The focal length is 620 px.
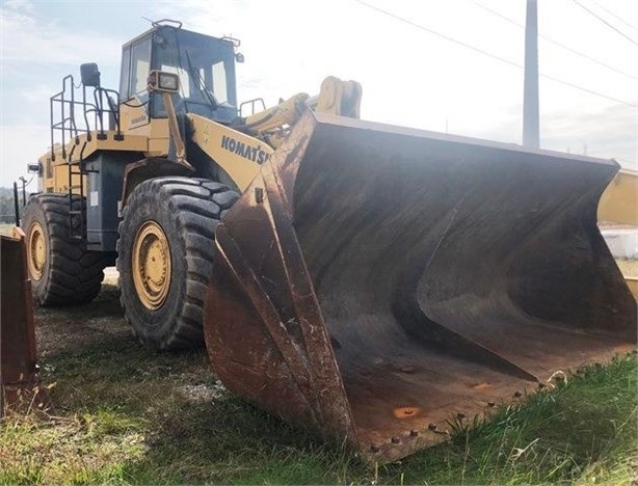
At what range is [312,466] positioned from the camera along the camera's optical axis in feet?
8.48

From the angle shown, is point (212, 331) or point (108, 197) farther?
point (108, 197)

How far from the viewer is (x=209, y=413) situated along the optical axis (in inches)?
129

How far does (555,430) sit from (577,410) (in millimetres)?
237

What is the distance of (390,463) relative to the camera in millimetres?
2596

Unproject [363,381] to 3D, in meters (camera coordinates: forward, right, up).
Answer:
(3.27, 0.23, -0.73)

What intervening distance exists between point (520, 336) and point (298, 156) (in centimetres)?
234

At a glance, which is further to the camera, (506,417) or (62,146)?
(62,146)

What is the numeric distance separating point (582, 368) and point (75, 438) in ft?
9.57

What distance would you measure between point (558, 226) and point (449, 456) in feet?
8.29

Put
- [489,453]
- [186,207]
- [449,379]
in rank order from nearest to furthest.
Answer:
[489,453]
[449,379]
[186,207]

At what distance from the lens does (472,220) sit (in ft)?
13.6

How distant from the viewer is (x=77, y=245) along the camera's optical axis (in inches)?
269

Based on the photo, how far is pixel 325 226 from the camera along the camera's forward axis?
11.4 ft

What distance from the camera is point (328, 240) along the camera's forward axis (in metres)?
3.56

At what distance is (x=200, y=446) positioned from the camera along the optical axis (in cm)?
289

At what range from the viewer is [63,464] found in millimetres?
2705

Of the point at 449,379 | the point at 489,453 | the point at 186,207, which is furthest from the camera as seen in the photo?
the point at 186,207

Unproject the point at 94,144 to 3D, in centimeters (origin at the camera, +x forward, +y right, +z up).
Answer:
(604, -220, 96)

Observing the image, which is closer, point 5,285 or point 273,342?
point 273,342

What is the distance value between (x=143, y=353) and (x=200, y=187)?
4.34ft

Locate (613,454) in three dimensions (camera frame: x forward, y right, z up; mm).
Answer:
(2662, 1269, -911)

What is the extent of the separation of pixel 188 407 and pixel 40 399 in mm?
831
